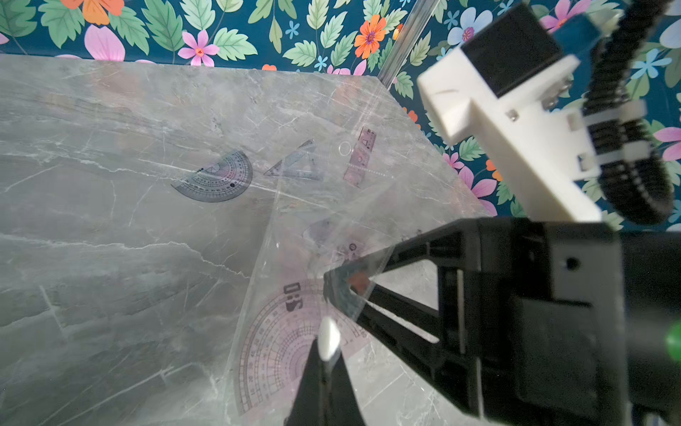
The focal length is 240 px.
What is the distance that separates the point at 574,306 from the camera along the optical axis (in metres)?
0.07

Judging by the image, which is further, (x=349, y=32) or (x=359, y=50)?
(x=359, y=50)

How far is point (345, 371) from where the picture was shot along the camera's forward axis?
0.245 feet

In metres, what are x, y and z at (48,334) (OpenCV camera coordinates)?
(-0.208, 0.083, 0.175)

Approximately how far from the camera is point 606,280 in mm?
68

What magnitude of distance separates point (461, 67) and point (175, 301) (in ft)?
0.86

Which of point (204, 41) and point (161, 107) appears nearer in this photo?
point (161, 107)

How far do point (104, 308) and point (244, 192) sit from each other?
164mm

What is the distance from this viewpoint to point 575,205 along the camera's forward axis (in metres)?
0.07

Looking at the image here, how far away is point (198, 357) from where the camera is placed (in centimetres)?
20.1

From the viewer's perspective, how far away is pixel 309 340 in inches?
6.30

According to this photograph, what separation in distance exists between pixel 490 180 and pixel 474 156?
0.205ft

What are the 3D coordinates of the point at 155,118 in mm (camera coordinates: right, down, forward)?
(-225, -116, 308)

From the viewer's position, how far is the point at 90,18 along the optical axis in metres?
0.31

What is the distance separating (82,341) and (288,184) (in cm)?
23.9

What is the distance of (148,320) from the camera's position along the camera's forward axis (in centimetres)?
20.1

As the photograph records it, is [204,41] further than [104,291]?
Yes
